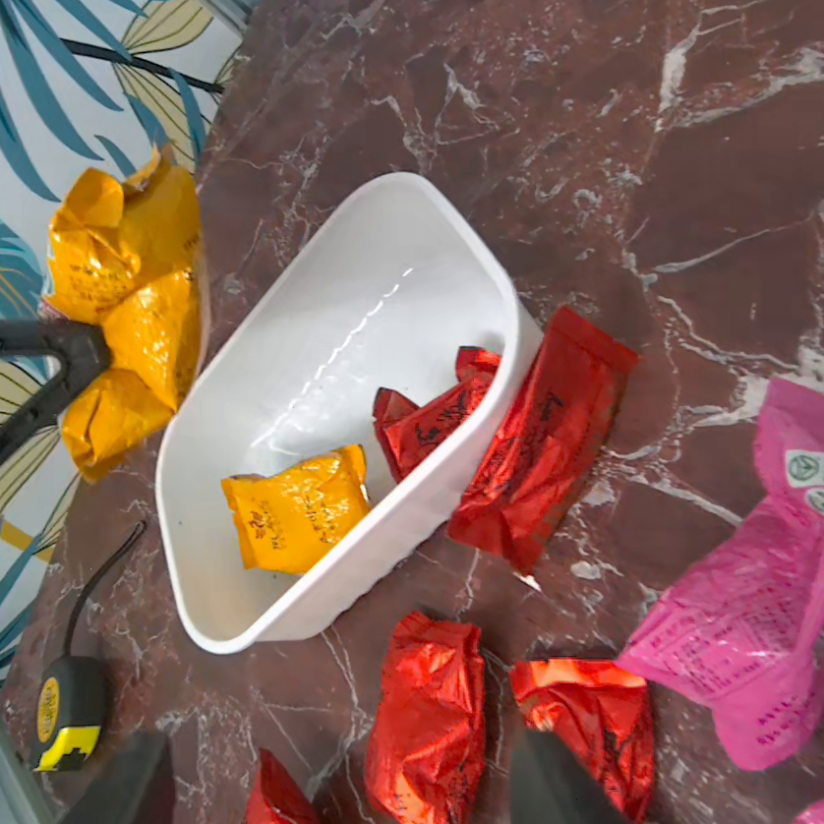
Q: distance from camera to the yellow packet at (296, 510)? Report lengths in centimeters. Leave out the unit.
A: 36.5
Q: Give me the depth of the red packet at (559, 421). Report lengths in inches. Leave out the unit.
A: 11.5
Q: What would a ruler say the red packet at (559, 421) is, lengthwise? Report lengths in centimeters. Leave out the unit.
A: 10.3
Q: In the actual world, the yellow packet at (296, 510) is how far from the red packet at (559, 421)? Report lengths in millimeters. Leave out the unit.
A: 149
